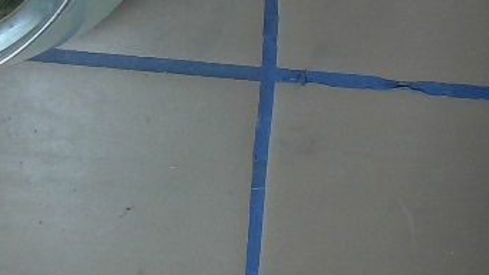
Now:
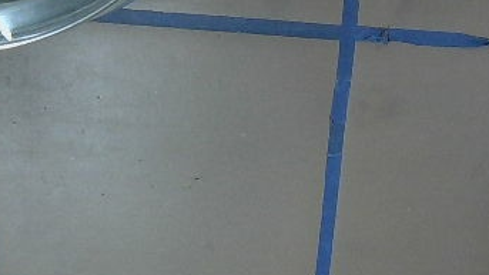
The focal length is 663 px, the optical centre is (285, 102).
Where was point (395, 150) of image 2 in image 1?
[315, 184]
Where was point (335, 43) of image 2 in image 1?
[256, 84]
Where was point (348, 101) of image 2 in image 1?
[269, 138]
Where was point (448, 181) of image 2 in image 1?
[366, 215]
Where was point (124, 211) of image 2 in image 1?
[60, 239]
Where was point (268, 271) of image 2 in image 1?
out of view
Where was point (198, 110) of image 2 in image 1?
[129, 144]
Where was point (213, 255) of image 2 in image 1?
out of view
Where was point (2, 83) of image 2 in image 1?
out of view
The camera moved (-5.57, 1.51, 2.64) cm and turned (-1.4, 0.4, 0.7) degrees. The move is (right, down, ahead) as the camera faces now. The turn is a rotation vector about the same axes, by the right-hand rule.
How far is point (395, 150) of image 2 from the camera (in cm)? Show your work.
In image 1: (315, 184)
Lens distortion: small
With the camera's turn undone = (315, 184) rotated by (1.4, -0.4, -0.7) degrees = (311, 167)
Parallax in x = 311 - 395 = -84 px
Pixels from centre = 311 - 285 = 26 px
Depth = (focal length * move right - pixels from centre * move ahead) / parallax = (663 * (-5.57) - 26 * 2.64) / (-84) = (-3692.91 - 68.64) / (-84) = -3761.55 / (-84) = 44.8 cm
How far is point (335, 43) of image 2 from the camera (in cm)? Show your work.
In image 1: (256, 84)
Lens distortion: small
With the camera's turn undone = (256, 84) rotated by (1.4, -0.4, -0.7) degrees = (251, 68)
Parallax in x = 251 - 335 = -84 px
Pixels from centre = 251 - 285 = -34 px
Depth = (focal length * move right - pixels from centre * move ahead) / parallax = (663 * (-5.57) - (-34) * 2.64) / (-84) = (-3692.91 - (-89.76)) / (-84) = -3603.15 / (-84) = 42.9 cm
